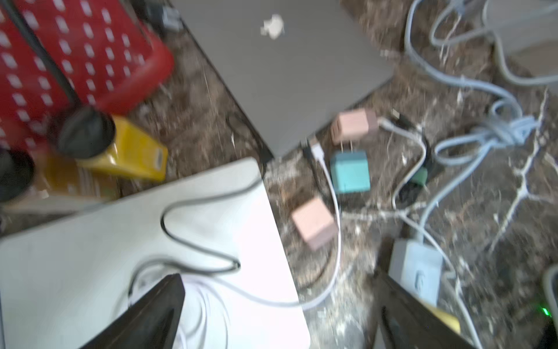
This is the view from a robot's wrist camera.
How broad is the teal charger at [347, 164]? roughly 0.045 metres
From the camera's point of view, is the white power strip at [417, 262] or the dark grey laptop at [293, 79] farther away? The dark grey laptop.
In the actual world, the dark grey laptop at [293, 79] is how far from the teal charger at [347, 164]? Roughly 0.132 metres.
